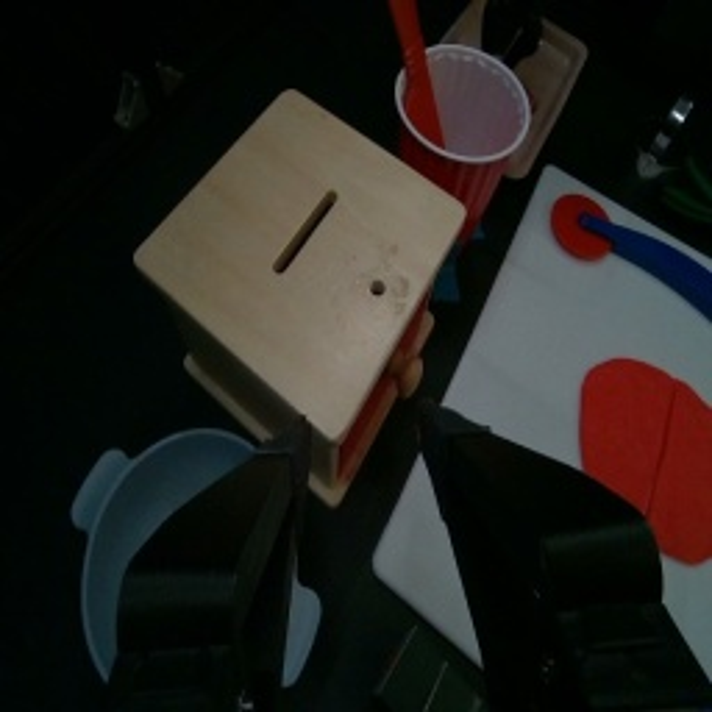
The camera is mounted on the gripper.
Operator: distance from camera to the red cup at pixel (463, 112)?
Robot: Looks like 407 mm.
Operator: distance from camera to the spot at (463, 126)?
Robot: Looks like 412 mm.
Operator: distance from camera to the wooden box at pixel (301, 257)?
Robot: Looks like 273 mm.
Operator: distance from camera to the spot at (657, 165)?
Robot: Looks like 503 mm.
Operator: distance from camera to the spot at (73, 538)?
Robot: Looks like 324 mm.
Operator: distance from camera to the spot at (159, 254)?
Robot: Looks like 268 mm.
